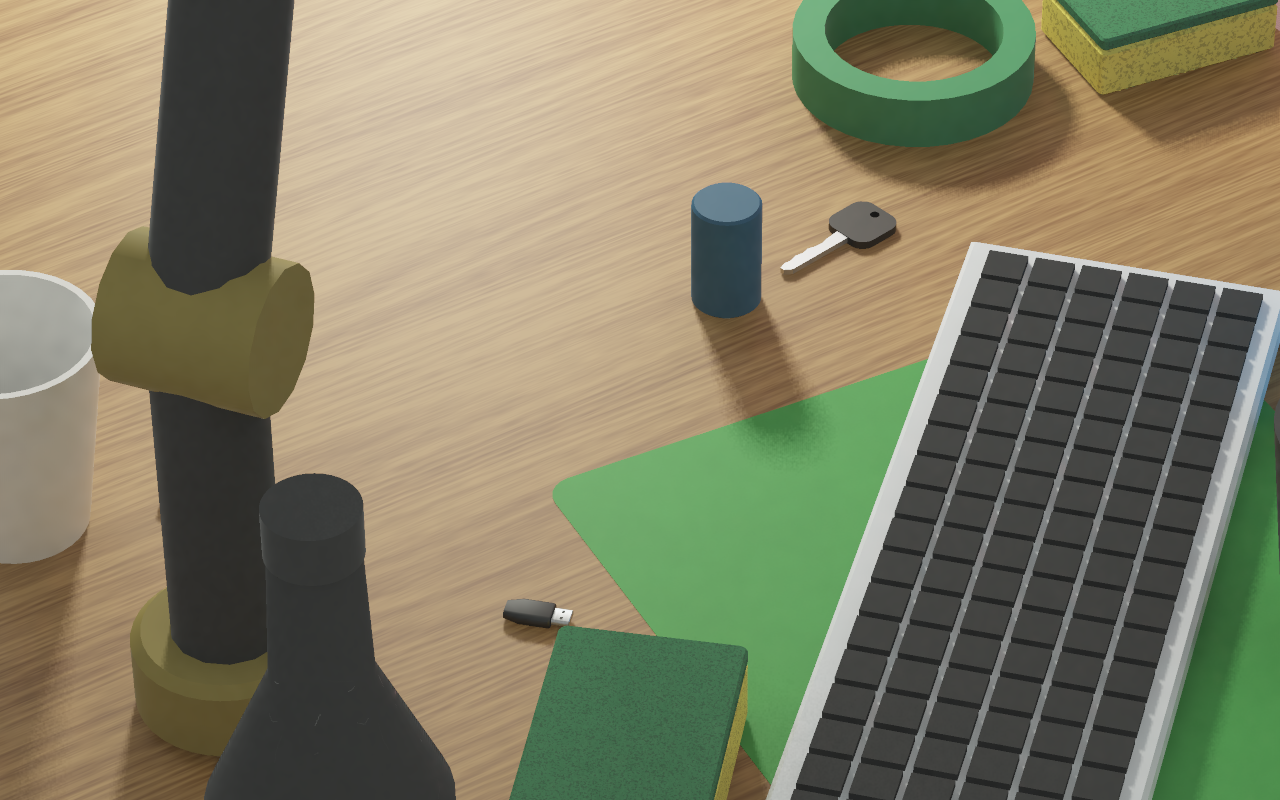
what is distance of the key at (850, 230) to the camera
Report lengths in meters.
1.98m
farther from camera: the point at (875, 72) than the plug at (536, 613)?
yes
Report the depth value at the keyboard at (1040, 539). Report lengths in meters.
1.81m
